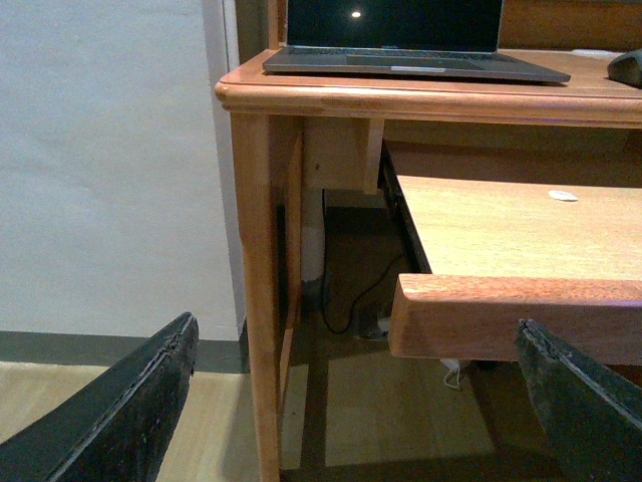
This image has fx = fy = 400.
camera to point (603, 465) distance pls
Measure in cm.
7.3 centimeters
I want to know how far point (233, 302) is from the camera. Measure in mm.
864 millimeters
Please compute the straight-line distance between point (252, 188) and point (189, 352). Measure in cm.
32.5 centimeters
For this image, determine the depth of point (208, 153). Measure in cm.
68.1 centimeters
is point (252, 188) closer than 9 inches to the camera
no
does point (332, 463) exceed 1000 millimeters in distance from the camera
no
